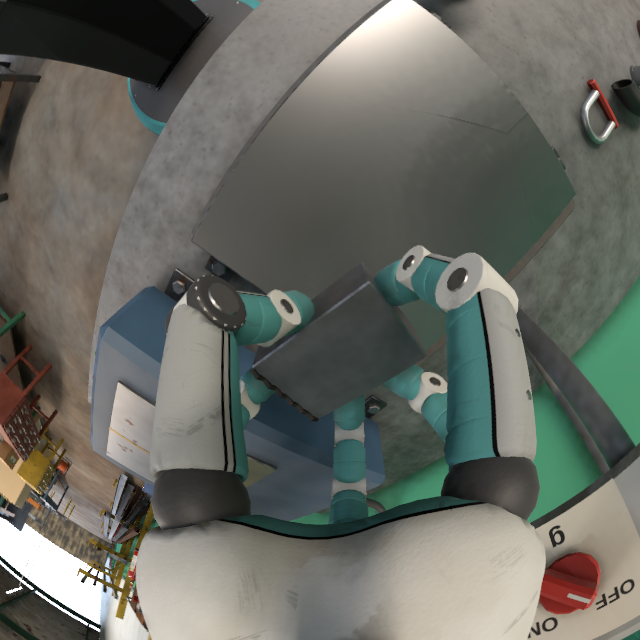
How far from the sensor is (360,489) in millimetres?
123

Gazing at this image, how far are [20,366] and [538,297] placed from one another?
388.8cm

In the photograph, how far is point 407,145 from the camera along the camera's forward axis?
16.9 cm

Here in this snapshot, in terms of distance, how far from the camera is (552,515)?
0.310 feet

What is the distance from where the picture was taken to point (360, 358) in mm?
126

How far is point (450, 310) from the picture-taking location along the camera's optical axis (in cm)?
6.3

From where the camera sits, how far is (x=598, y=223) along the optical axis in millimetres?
222

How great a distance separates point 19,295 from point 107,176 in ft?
4.968

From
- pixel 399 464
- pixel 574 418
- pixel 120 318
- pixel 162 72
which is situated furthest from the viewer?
pixel 162 72

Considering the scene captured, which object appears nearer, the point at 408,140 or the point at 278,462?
the point at 408,140

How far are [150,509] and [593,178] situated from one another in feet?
15.672

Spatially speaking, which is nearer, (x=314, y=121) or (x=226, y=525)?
(x=226, y=525)

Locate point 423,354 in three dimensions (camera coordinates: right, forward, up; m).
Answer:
(0.049, 0.124, -0.016)

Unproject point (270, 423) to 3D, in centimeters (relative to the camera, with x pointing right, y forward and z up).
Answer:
(-5.0, 26.6, -10.6)

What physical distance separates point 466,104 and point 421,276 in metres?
0.181

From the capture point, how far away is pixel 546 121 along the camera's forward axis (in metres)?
0.174

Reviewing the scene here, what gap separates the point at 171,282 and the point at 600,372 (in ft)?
2.079

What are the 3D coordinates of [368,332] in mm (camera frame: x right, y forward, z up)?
(21, 119, -5)

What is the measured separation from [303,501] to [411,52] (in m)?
0.516

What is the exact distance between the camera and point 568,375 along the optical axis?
0.149 metres

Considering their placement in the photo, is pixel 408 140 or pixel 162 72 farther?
pixel 162 72

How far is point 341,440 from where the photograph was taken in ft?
0.466

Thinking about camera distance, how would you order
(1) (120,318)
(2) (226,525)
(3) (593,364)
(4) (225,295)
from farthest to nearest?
1. (3) (593,364)
2. (1) (120,318)
3. (4) (225,295)
4. (2) (226,525)
